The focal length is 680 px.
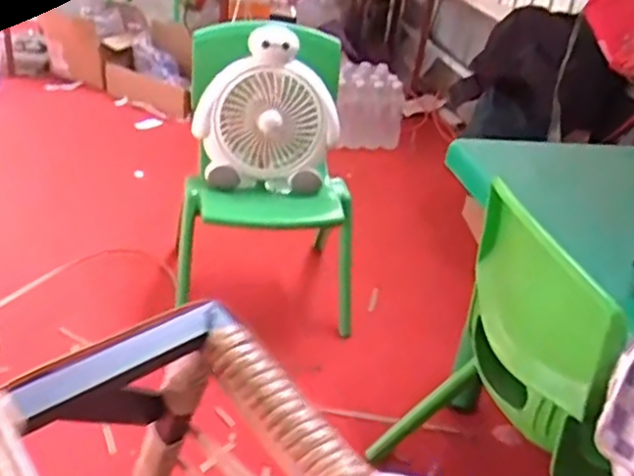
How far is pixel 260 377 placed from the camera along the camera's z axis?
0.325 metres

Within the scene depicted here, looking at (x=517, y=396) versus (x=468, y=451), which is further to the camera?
(x=468, y=451)

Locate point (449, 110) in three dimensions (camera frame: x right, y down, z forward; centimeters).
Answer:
(49.9, -48.1, 255.6)

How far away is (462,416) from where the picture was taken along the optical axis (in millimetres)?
1198

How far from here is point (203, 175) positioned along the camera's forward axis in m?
1.310

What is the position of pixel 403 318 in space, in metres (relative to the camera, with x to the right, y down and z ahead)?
(0.170, 0.159, 1.336)

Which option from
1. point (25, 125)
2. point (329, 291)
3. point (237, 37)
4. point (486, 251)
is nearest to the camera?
point (486, 251)

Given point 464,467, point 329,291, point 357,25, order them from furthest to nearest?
1. point 357,25
2. point 329,291
3. point 464,467

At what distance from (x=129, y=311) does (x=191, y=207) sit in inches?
11.10

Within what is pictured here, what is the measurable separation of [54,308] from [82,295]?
0.214 feet

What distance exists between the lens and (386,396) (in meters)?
1.214

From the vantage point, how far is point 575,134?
1.485 m

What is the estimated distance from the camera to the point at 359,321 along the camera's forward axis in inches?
53.71

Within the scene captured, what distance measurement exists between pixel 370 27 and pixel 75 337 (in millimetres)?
1992

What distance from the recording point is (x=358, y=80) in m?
2.169

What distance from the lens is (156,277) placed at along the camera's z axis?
59.67 inches

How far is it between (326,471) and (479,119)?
1420 mm

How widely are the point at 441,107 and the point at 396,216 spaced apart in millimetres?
735

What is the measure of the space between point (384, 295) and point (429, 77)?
4.535 feet

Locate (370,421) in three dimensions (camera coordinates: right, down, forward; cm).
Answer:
(9.0, 30.9, 114.5)

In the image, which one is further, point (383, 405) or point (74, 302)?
point (74, 302)

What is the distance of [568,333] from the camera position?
0.679 m

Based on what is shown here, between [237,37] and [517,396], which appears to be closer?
[517,396]
